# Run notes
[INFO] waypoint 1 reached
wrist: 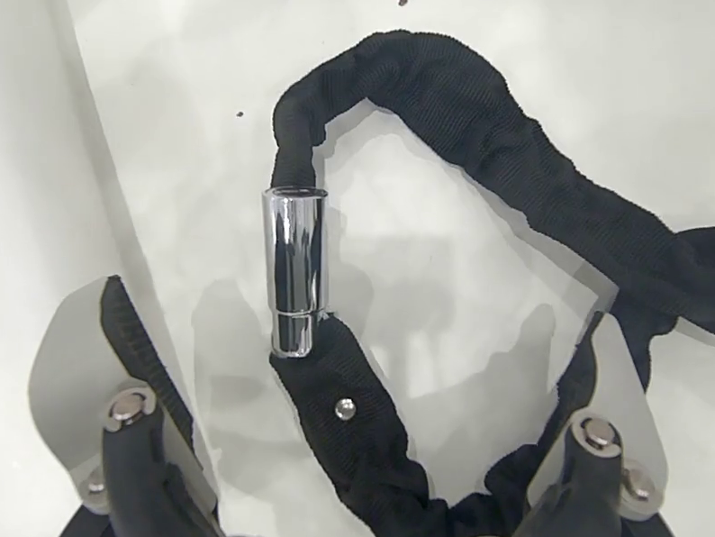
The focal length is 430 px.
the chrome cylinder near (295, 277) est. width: 1.7 cm
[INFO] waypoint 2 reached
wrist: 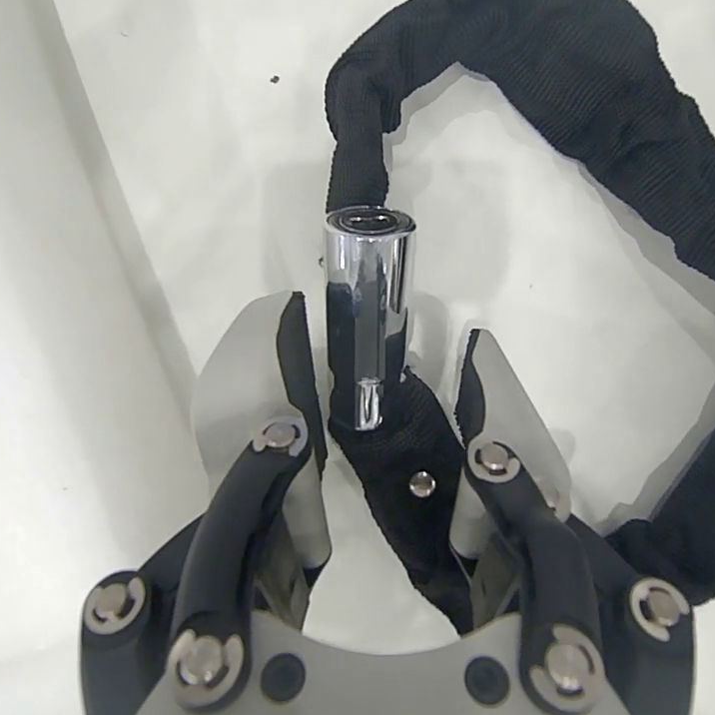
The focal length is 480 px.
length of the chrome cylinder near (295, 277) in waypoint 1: 5.0 cm
